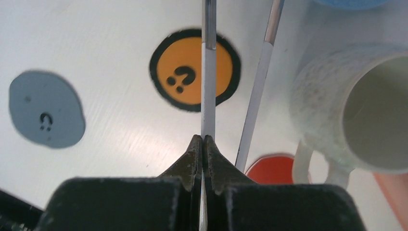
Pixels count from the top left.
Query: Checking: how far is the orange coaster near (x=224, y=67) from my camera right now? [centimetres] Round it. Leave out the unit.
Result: 21
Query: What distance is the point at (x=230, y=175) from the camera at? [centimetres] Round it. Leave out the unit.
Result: 8
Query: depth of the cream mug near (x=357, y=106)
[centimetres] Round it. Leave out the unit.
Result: 19
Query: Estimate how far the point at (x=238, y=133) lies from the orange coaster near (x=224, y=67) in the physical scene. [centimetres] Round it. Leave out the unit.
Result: 7
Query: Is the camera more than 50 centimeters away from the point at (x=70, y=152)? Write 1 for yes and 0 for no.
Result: 0
